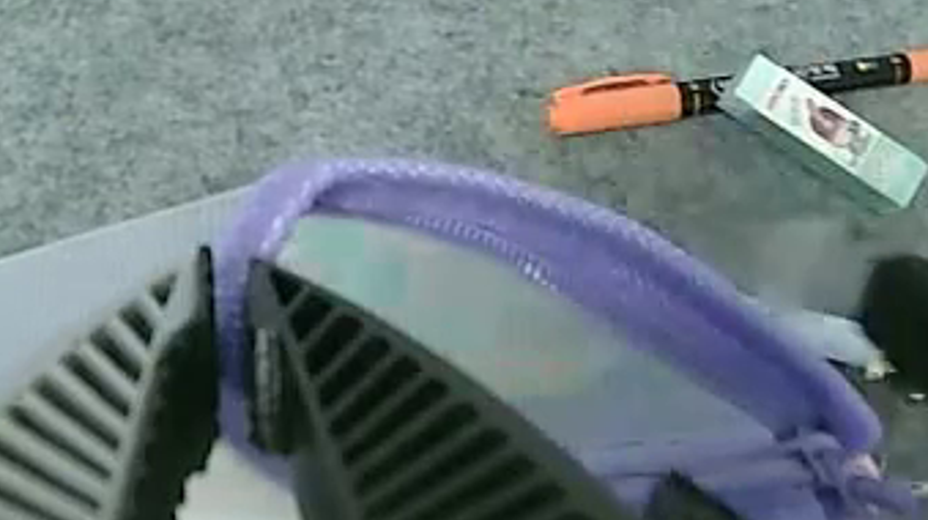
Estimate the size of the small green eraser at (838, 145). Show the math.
Actual size ≈ 5.2 cm
Edges: (734, 78), (914, 194)
Apparent size = √((914 - 734)² + (194 - 78)²) = 214 px
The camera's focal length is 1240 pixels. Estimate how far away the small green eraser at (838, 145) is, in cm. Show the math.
Distance = focal length × actual size / apparent size = 1240 × 5.2 / 214 = 30.1 cm
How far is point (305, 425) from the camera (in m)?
0.11
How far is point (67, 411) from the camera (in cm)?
10.6
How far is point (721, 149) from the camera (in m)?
0.32
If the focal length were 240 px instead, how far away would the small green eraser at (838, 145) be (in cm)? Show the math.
Distance = focal length × actual size / apparent size = 240 × 5.2 / 214 = 5.8 cm
